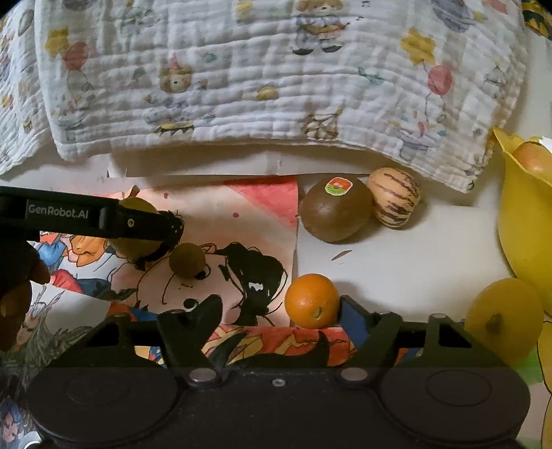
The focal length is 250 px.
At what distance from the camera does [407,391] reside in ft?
0.150

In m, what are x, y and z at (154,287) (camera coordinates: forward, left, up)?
(0.189, 0.100, -0.040)

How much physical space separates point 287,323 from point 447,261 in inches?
5.68

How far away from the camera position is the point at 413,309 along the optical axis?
6.16 inches

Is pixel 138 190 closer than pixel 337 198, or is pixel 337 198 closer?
pixel 337 198

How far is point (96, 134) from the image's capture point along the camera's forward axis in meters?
0.175

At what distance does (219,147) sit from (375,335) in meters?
0.205

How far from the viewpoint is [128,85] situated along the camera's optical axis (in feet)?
0.541

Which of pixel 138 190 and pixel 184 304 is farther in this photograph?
pixel 138 190

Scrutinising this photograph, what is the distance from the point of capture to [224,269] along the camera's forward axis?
0.200 meters

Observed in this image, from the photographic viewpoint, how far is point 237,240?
225 mm

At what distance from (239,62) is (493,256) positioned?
27.8cm

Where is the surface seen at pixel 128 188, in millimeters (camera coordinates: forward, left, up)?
(289, 194, 64)

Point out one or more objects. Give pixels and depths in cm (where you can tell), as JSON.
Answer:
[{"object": "small orange", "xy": [312, 301], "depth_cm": 14.1}, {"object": "printed white blanket", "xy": [276, 86], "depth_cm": 17.6}, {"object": "yellow bowl", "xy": [524, 214]}, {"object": "reddish fruit", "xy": [533, 159]}, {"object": "kiwi", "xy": [335, 211], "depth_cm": 19.0}, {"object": "yellow round fruit", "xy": [504, 318]}]

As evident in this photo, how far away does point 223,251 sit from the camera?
0.710 ft

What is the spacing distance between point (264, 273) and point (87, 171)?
291 mm

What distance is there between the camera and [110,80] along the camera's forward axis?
15.6 centimetres

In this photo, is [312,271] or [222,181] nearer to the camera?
[312,271]
